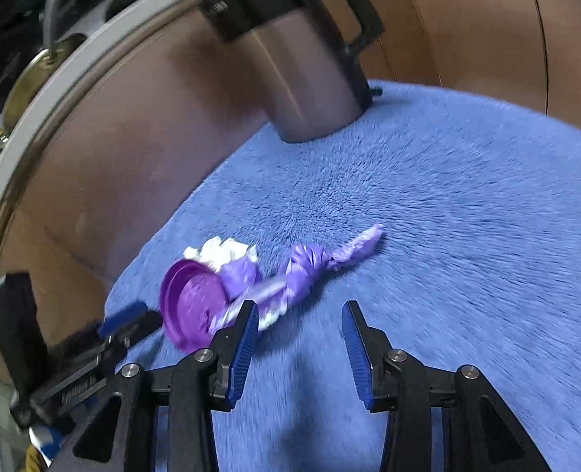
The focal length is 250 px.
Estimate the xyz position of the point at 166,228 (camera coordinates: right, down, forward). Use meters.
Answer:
(-0.207, -0.013, 0.384)

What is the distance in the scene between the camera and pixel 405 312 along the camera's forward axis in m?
0.14

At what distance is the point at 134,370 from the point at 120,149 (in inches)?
15.09

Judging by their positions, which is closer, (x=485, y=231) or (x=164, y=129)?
(x=485, y=231)

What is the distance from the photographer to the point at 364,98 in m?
0.28

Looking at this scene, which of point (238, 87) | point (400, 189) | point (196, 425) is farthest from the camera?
point (238, 87)

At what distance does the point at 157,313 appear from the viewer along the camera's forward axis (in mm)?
178

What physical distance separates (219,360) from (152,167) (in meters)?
0.39

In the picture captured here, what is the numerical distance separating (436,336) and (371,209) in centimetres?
11.4

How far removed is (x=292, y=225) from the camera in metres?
0.23

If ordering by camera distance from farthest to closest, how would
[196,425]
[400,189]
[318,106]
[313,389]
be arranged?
[318,106], [400,189], [313,389], [196,425]

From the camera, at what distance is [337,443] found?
0.350 ft

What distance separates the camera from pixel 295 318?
17.5 centimetres

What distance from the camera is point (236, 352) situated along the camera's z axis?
0.262 ft

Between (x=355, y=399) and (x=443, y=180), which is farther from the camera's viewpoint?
(x=443, y=180)

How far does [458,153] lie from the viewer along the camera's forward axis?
0.599ft

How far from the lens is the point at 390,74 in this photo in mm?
585

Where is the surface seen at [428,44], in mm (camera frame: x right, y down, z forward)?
(490, -703, 608)

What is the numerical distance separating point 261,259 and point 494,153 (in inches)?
9.40

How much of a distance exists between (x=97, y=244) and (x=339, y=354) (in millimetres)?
429

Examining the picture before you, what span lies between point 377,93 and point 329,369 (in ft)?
1.04

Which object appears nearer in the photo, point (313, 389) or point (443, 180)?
point (313, 389)

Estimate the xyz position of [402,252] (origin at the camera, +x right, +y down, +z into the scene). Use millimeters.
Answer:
(78, 11, 162)
